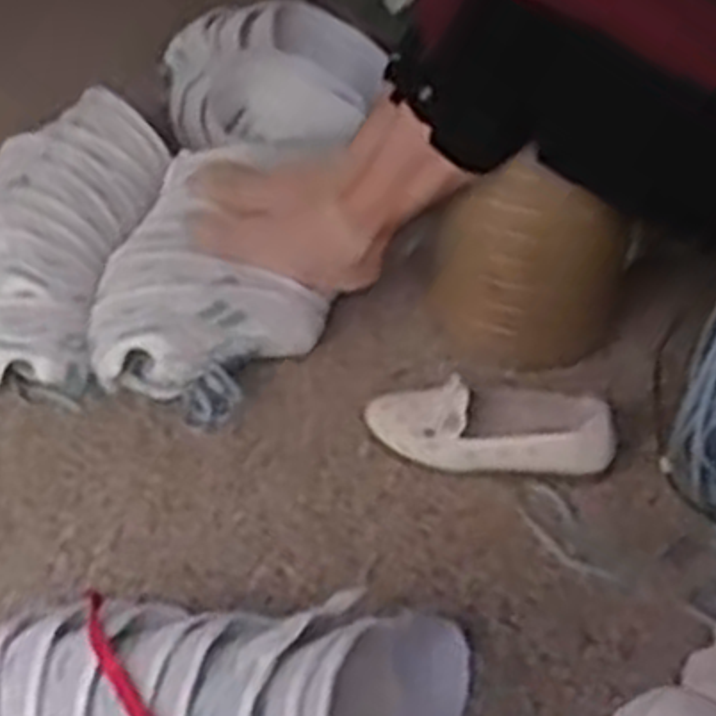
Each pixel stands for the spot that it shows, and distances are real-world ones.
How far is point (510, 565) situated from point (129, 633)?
373mm

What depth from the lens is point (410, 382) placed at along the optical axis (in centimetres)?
134.9

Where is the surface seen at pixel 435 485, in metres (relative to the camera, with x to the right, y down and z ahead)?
(0.074, 0.122, 1.243)

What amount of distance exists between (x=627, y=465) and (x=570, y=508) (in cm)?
9.3

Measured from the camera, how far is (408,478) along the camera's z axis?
124.6cm

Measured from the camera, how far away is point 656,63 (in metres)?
1.10

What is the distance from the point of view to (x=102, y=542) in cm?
118.7

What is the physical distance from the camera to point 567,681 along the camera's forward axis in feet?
3.52

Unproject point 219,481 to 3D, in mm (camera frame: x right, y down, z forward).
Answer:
(-133, 119, 1245)

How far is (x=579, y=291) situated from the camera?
126.9 centimetres

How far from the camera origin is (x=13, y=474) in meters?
1.25

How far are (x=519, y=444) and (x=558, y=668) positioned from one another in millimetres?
237

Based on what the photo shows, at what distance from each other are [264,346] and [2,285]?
266 millimetres

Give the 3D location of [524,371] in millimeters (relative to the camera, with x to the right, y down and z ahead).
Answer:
(174, 14, 1357)

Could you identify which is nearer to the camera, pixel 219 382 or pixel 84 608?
pixel 84 608

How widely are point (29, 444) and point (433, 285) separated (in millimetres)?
444

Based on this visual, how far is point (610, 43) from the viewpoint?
1.11 meters

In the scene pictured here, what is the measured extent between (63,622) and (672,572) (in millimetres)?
543

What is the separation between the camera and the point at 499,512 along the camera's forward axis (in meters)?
1.22
